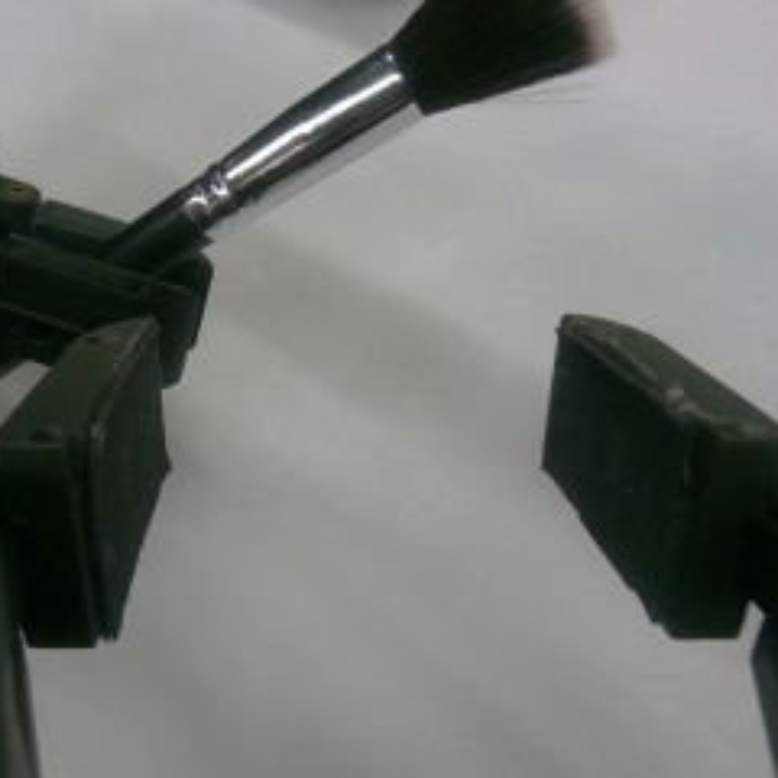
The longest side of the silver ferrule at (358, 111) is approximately 4.6 centimeters.
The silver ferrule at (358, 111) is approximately 1.3 centimeters in width.
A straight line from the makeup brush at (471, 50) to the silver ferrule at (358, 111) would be 2.1 centimeters long.
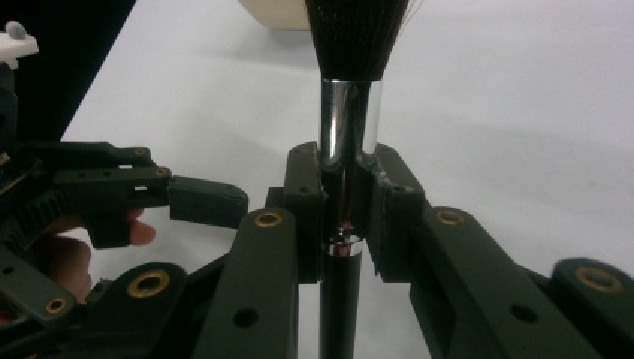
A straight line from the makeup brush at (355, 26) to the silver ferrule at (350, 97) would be 1.8 centimeters long.
